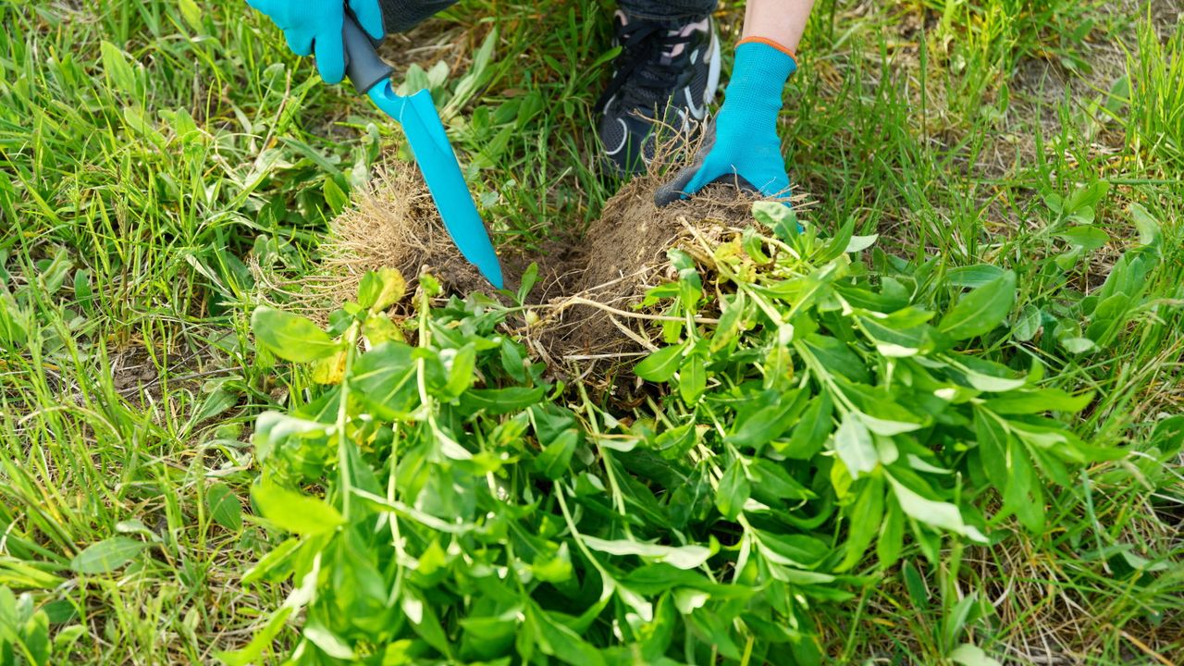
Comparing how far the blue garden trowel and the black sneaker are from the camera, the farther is the black sneaker.
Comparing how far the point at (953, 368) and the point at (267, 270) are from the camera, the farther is the point at (267, 270).
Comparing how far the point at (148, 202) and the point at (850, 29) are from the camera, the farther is the point at (850, 29).
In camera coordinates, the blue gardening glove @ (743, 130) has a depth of 1.22 metres.
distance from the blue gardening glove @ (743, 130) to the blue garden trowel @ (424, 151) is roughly 0.31 metres
